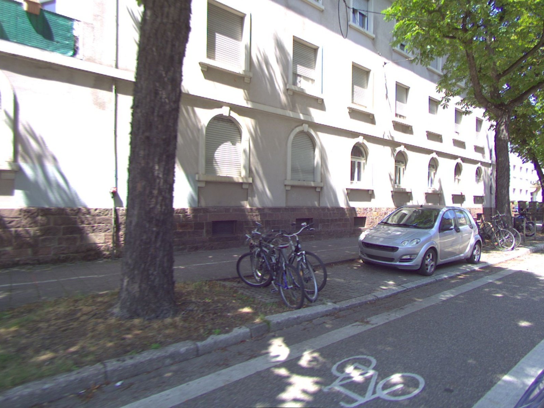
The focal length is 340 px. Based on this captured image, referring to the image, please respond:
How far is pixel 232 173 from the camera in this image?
979cm

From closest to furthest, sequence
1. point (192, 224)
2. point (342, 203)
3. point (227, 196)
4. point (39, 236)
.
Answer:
1. point (39, 236)
2. point (192, 224)
3. point (227, 196)
4. point (342, 203)

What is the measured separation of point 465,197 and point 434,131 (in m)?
5.09

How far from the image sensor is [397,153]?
15.1 meters

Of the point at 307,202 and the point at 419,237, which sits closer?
the point at 419,237

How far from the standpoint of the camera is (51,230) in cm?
705

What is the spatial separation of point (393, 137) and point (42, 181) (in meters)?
12.7

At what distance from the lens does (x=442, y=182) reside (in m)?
17.5

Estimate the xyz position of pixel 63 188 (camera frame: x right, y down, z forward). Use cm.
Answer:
(-432, -32, 720)

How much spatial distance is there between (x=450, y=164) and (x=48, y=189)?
1821 centimetres

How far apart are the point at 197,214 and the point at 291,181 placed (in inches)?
134

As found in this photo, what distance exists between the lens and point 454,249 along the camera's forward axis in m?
7.70

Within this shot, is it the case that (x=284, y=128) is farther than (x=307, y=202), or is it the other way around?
(x=307, y=202)

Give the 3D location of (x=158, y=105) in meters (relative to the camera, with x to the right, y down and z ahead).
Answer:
(-1.26, -1.05, 3.80)

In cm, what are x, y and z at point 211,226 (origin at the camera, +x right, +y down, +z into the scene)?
(-166, 61, 943)

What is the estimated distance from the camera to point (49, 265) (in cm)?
695

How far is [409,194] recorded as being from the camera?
15.6 metres

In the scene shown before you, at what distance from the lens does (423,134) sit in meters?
16.2

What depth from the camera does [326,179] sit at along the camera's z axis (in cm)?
1205

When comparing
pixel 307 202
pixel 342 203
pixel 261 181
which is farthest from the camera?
pixel 342 203

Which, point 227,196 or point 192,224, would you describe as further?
point 227,196

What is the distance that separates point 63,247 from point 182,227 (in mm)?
2573

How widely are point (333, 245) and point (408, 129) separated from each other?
809 centimetres
